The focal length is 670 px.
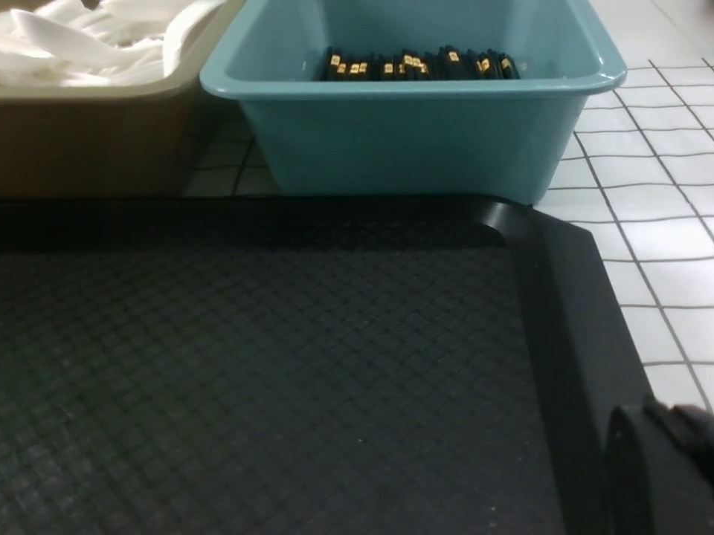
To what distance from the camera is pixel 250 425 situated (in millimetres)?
288

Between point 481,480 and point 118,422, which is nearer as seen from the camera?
point 481,480

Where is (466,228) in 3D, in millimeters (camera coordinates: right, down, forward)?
(64, -23, 392)

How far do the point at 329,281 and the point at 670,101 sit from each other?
33.8cm

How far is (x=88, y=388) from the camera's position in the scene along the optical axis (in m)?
0.313

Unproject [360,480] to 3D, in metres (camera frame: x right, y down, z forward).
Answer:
(0.001, 0.083, 0.261)

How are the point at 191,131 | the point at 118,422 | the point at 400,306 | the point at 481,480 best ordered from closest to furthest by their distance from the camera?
1. the point at 481,480
2. the point at 118,422
3. the point at 400,306
4. the point at 191,131

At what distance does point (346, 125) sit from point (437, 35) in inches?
10.97

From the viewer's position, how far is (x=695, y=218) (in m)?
0.393

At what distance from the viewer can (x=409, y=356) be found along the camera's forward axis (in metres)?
0.313

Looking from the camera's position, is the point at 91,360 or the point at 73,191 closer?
the point at 91,360

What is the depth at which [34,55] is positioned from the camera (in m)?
0.456

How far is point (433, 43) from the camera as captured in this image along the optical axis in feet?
2.001

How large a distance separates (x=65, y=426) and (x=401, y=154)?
220mm

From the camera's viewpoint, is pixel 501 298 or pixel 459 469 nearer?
pixel 459 469

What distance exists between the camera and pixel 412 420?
282 mm

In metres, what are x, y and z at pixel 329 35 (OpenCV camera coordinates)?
(-0.024, -0.209, 0.616)

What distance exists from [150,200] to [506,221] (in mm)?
214

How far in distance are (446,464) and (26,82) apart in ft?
1.206

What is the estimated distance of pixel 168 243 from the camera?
0.399m

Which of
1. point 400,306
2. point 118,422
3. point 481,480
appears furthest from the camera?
point 400,306

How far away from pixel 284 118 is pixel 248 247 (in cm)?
7.5

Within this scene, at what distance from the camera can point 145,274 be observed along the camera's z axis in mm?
379
